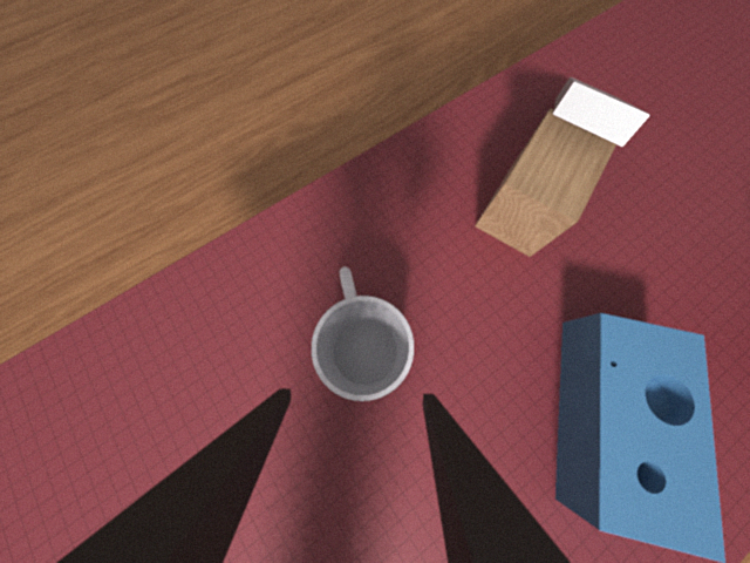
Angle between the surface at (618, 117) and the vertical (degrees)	33
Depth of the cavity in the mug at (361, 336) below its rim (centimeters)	6
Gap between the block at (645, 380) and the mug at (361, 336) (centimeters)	15
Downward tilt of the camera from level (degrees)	73
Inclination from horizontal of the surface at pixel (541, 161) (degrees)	0
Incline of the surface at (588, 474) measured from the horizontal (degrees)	90
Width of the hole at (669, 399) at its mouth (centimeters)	4
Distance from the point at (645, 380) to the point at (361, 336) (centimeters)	23
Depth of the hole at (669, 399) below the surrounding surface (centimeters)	2
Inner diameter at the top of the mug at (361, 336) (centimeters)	7
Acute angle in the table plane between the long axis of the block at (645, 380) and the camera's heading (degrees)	12
